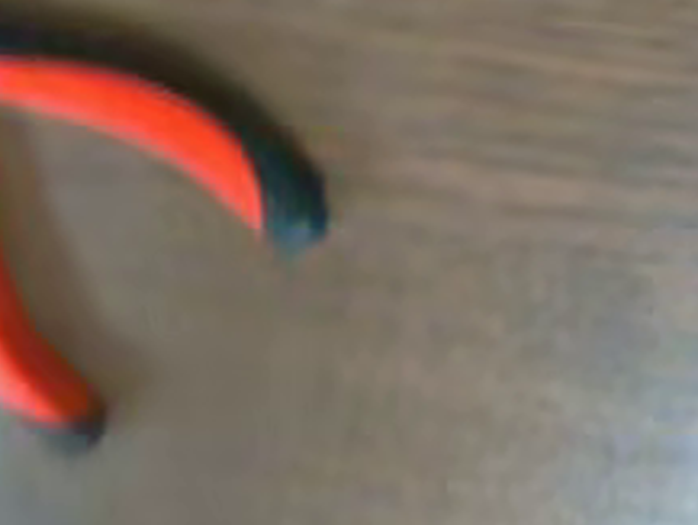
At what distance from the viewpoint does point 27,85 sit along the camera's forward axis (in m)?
0.186

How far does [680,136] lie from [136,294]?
108 mm

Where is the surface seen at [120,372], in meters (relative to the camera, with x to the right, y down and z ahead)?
(-0.045, 0.022, 0.216)

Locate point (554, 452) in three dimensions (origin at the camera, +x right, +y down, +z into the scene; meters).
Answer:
(0.039, 0.036, 0.198)

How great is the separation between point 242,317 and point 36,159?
0.162 feet

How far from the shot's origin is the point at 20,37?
191 mm

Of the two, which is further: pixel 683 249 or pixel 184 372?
pixel 184 372

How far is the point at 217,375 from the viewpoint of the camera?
0.692 ft

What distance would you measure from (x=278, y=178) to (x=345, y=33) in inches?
1.09

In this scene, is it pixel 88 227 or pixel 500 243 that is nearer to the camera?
pixel 500 243

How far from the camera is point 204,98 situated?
0.625 feet

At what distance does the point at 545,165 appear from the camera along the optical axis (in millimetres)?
179

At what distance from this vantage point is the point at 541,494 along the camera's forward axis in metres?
0.202

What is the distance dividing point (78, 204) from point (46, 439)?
0.049 metres

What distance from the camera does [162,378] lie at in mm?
214

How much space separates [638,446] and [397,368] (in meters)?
0.047

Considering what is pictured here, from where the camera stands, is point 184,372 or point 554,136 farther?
point 184,372

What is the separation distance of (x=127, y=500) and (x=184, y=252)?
0.194 ft

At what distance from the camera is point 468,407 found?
0.654 feet

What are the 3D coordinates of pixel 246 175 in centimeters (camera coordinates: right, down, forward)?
(-1.7, -1.5, 18.1)

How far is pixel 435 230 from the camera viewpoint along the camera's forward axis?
0.618ft
